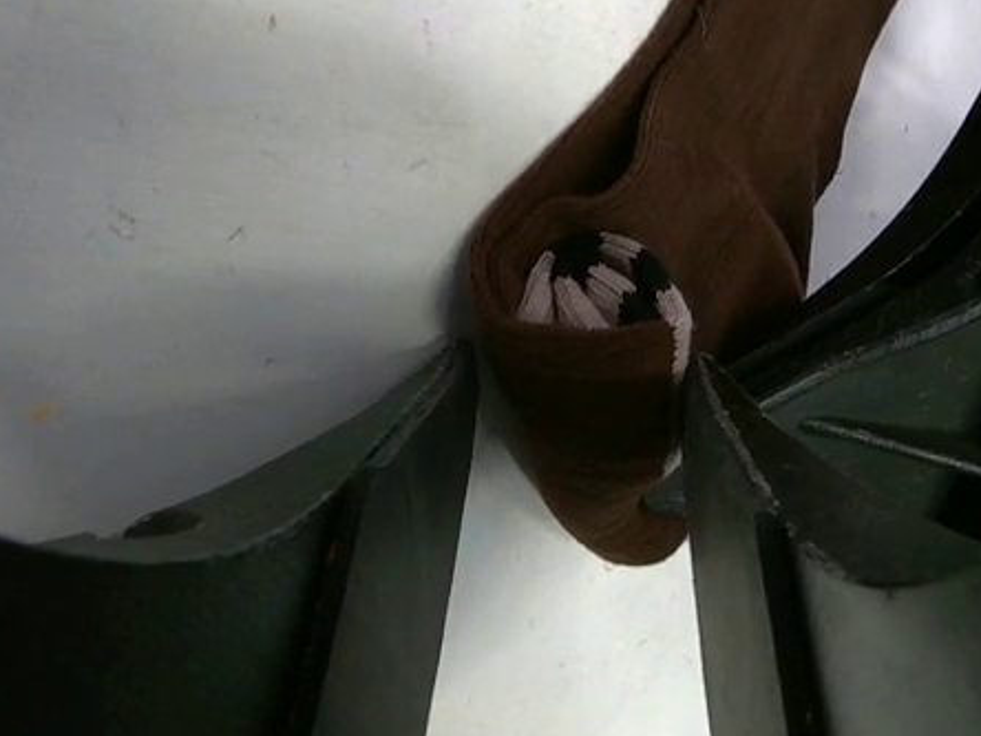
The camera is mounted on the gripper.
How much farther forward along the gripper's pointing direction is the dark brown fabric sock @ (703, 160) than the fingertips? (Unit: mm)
Roughly 52 millimeters
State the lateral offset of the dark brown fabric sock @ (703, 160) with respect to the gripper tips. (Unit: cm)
2.5 centimeters right
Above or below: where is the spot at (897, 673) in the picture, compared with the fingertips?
Below
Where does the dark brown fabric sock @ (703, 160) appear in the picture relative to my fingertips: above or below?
Above
